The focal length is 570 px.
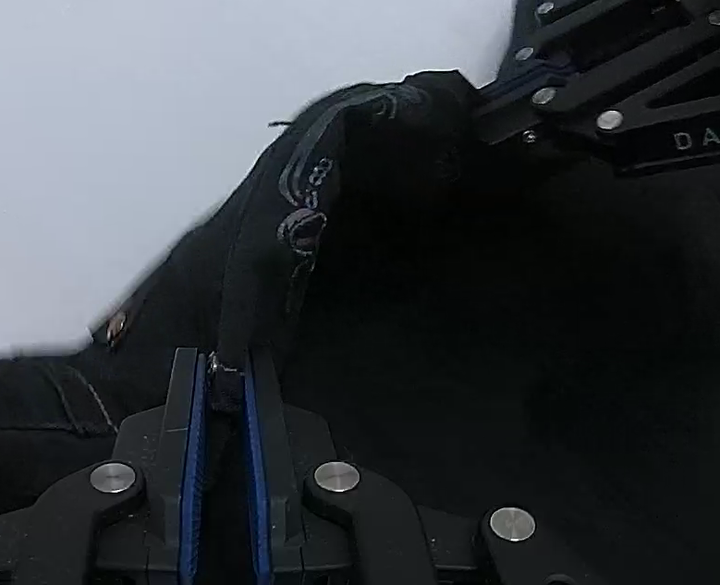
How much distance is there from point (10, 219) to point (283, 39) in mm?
220

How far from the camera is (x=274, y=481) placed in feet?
0.27

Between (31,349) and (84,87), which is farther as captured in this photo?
(84,87)

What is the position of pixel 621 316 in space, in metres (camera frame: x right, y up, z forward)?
(0.137, -0.016, 0.276)

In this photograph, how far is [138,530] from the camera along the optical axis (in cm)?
6.9

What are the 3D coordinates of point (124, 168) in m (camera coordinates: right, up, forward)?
(-0.124, 0.065, 0.283)

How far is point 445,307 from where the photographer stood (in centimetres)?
25.4

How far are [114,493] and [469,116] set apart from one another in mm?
179

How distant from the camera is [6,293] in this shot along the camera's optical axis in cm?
23.2

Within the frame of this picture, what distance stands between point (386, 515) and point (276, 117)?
0.28m

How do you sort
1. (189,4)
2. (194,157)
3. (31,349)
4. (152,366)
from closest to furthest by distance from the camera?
(152,366), (31,349), (194,157), (189,4)

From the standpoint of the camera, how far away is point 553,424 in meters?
0.24

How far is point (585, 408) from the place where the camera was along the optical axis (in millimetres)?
246

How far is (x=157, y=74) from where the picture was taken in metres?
0.33

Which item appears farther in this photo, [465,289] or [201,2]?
[201,2]

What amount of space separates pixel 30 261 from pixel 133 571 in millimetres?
229

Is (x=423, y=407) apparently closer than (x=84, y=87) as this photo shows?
Yes

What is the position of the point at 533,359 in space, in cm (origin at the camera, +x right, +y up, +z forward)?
(8.0, -3.1, 25.5)

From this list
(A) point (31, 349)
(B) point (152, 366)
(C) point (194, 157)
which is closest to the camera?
(B) point (152, 366)

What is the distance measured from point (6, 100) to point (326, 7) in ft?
0.79

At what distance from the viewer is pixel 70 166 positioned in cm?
27.7

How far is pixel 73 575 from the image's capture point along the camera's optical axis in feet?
0.18

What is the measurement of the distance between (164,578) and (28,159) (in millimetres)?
287
